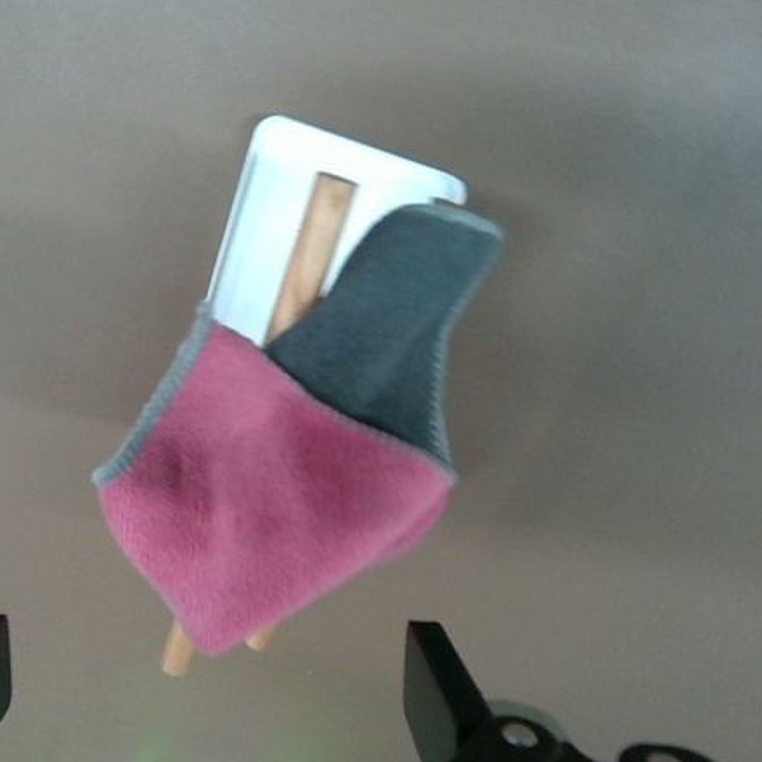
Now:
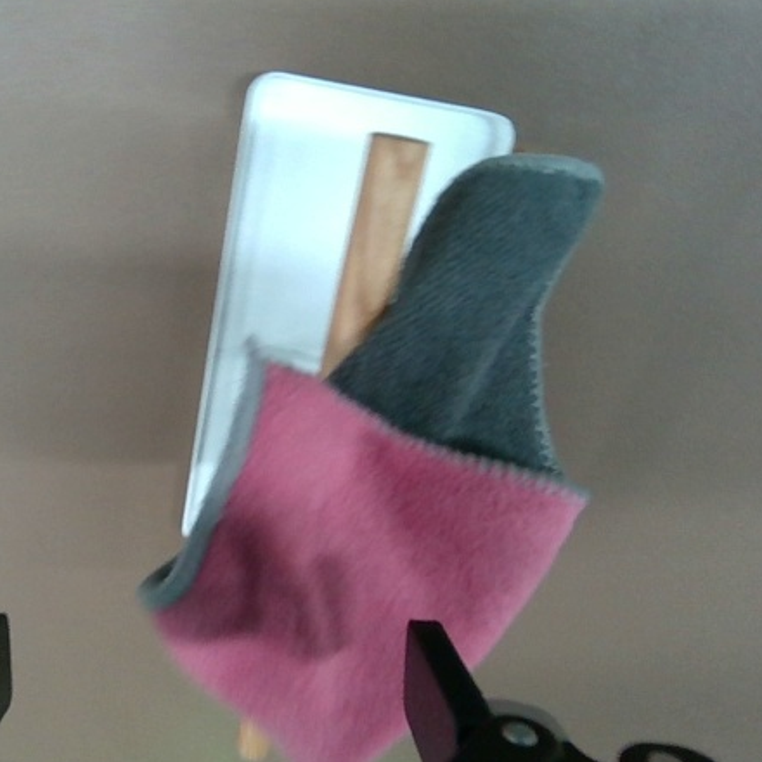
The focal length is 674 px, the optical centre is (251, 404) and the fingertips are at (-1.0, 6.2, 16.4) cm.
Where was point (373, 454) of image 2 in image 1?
[288, 410]
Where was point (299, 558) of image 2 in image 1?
[212, 468]
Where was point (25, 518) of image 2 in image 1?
[18, 460]
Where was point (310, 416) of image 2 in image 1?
[241, 366]
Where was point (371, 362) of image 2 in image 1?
[296, 340]
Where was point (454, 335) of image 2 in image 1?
[363, 330]
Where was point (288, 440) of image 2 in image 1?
[218, 379]
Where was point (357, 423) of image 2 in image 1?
[279, 383]
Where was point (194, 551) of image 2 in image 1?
[133, 444]
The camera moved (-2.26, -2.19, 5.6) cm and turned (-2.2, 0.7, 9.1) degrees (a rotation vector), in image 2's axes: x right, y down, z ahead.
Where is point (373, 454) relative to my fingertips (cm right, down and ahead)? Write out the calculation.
Same point in image 1: (288, 410)
Lens distortion: small
Corrected for the turn = (288, 410) rotated by (2.2, -0.7, -9.1) degrees = (278, 379)
Disparity in x = 278 - 373 = -95 px
Pixels from centre = 278 - 251 = 27 px
Depth = (focal length × move right - pixels from centre × move ahead) / disparity = (674 × (-2.26) - 27 × 5.6) / (-95) = (-1523.24 - 151.2) / (-95) = -1674.44 / (-95) = 17.6 cm
Right of the camera = (x - centre x) × depth / focal length = (373 - 251) × 17.6 / 674 = 3.2 cm
Down from the camera = (y - centre y) × depth / focal length = (454 - 404) × 17.6 / 674 = 1.3 cm
Offset = (right, down, depth) - fingertips = (3.2, 1.3, 17.6) - (-1.0, 6.2, 16.4) = (4.2, -4.9, 1.2) cm
If I closed now, would that point be between the fingertips? no
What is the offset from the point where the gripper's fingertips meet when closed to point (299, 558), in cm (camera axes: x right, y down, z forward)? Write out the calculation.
Same point in image 1: (212, 468)
Lens distortion: small
Corrected for the turn = (212, 468) rotated by (2.2, -0.7, -9.1) degrees = (212, 448)
Disparity in y = 448 - 558 = -110 px
Pixels from centre = 448 - 404 = 44 px
Depth = (focal length × move down - pixels from centre × move ahead) / disparity = (674 × (-2.19) - 44 × 5.6) / (-110) = (-1476.06 - 246.4) / (-110) = -1722.46 / (-110) = 15.7 cm
Right of the camera = (x - centre x) × depth / focal length = (299 - 251) × 15.7 / 674 = 1.1 cm
Down from the camera = (y - centre y) × depth / focal length = (558 - 404) × 15.7 / 674 = 3.6 cm
Offset = (right, down, depth) - fingertips = (1.1, 3.6, 15.7) - (-1.0, 6.2, 16.4) = (2.1, -2.6, -0.7) cm
If I closed now, would that point be between the fingertips? no
